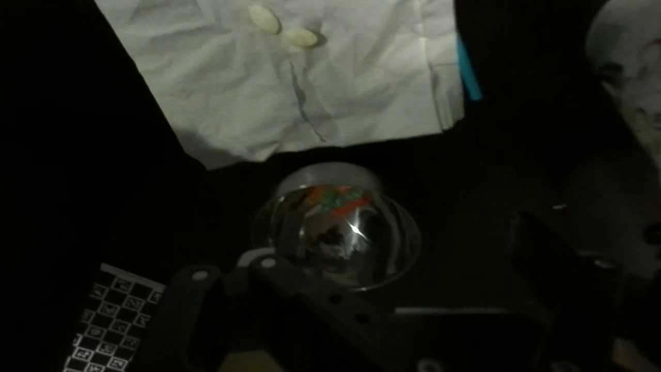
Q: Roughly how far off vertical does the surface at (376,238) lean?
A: 38°
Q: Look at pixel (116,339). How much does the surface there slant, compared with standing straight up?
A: 52°
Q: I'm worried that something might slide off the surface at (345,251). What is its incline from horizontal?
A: 53°
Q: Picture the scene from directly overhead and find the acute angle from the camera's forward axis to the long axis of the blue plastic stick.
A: 34°
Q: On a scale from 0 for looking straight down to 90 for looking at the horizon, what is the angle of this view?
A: 42°
